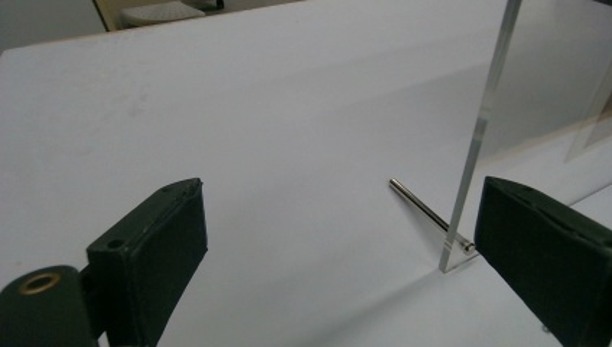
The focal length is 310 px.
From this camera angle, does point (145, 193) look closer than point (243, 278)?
No

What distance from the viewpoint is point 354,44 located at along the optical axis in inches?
14.47

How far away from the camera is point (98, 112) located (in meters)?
0.270

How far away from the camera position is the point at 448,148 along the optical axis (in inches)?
9.85

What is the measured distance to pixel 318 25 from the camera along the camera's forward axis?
0.400 meters

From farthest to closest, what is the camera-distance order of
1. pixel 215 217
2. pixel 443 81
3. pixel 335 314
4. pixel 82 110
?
pixel 443 81, pixel 82 110, pixel 215 217, pixel 335 314

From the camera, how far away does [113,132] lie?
0.252 meters

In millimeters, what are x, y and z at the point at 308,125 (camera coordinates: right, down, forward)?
(2, -41, 265)

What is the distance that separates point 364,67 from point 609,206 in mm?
232

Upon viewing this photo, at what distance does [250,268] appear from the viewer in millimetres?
177

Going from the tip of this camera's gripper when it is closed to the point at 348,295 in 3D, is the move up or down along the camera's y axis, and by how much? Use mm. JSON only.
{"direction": "down", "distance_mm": 58}

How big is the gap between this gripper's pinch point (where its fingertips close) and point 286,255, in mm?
83

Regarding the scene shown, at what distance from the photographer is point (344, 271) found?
0.177m

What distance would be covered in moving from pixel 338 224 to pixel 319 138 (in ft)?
0.274

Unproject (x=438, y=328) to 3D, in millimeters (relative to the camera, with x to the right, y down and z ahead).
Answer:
(66, 78, 156)

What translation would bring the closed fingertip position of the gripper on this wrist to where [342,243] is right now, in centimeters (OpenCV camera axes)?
(1.2, 3.5, 7.5)

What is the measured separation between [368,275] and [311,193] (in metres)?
0.067

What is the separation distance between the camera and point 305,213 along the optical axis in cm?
20.4

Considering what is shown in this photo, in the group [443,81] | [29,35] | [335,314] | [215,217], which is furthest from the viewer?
[29,35]

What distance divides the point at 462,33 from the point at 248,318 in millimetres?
415

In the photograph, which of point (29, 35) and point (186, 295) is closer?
point (186, 295)

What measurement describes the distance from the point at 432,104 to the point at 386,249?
0.165 meters

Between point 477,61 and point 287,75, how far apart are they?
0.214 metres

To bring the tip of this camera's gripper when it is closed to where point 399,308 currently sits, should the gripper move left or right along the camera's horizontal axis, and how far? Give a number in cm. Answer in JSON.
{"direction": "right", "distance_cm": 3.9}

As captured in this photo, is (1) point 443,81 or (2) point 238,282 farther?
(1) point 443,81

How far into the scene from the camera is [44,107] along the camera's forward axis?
0.273m

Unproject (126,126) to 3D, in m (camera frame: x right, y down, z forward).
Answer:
(-0.149, -0.039, 0.258)
